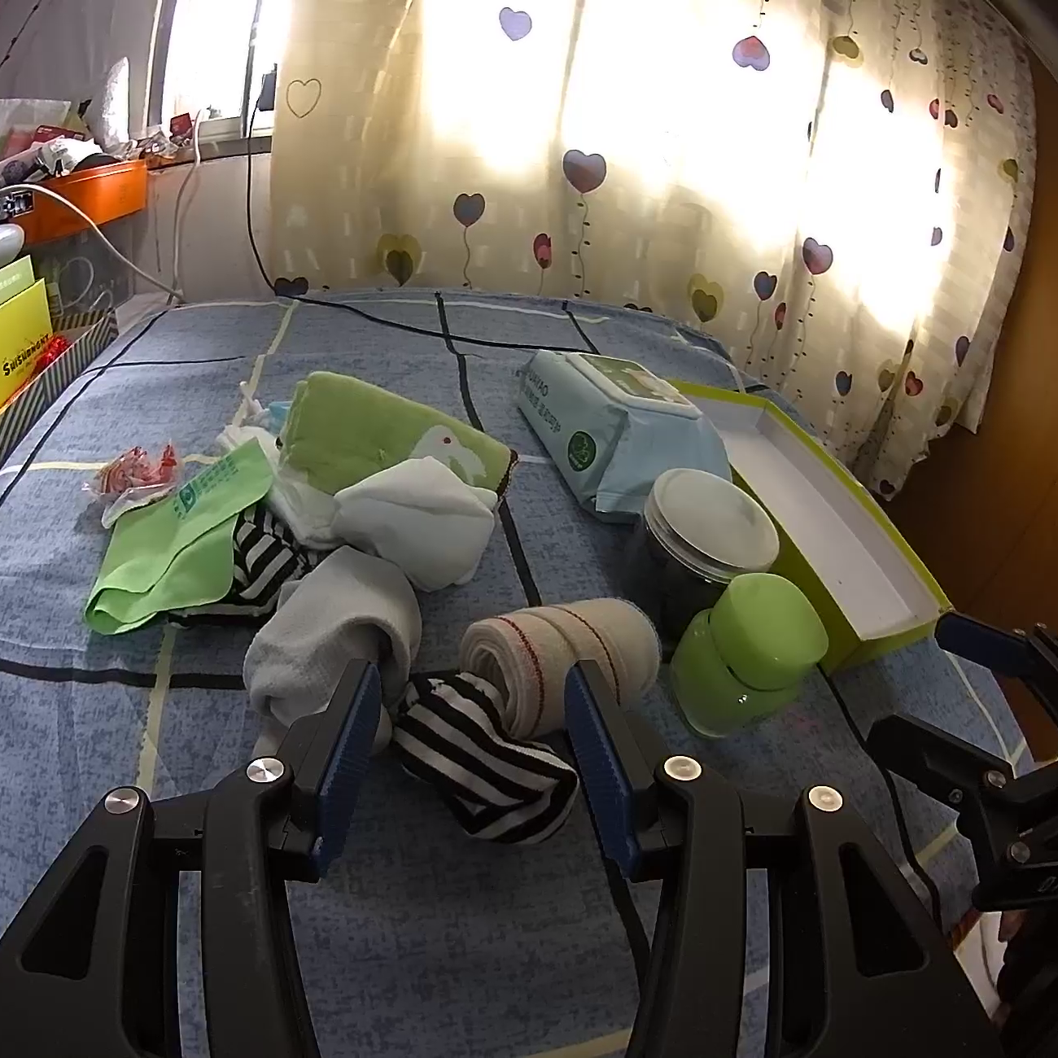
Query: Does a 10 centimetres opening suffice to grasp the white sock @ column 422, row 521 across its width?
Result: Yes.
Query: For this image, determine the depth of the green towel. Round it. Write numbers in words.
Result: Twenty-three centimetres.
Query: In this image, which is closer: the green jar or the empty green-edged box lid?
Result: The green jar.
Query: From the camera, how far is the white sock @ column 422, row 521? Round it. Write numbers in words.
Result: Twenty centimetres.
Query: When you look at this photo, can you tell me which of the two, the green cloth or the black-and-white striped sock @ column 484, row 766, is positioned farther away from the camera that took it?
Result: The green cloth.
Query: Which one is more distant from the lens: the grey sock @ column 341, row 631 or the wipes pack?
Result: The wipes pack.
Query: What is the true 3D distance from the green jar @ column 749, row 651 to the grey sock @ column 341, row 631? Round it. Write numbers in words.
Result: Fifteen centimetres.
